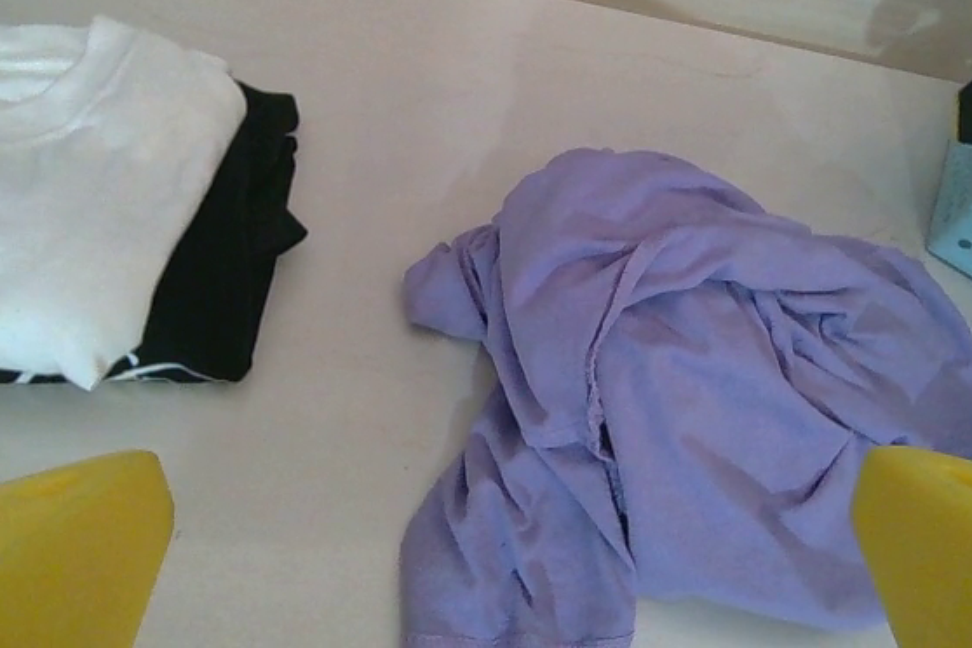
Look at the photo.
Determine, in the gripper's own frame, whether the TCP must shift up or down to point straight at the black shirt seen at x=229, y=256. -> down
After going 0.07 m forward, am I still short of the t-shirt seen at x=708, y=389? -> yes
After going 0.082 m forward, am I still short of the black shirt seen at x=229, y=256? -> yes
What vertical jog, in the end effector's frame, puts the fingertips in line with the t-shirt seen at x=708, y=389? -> down 11.2 cm
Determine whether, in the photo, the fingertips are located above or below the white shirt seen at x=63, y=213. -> below
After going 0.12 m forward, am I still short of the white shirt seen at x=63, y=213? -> yes
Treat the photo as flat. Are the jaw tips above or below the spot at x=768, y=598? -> above
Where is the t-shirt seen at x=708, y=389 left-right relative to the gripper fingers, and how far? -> right 8.5 cm
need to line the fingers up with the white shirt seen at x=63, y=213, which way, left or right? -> left
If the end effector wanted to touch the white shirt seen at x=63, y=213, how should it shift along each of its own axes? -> left 17.2 cm; down 3.7 cm; forward 16.9 cm
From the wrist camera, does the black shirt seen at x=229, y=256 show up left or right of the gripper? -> left
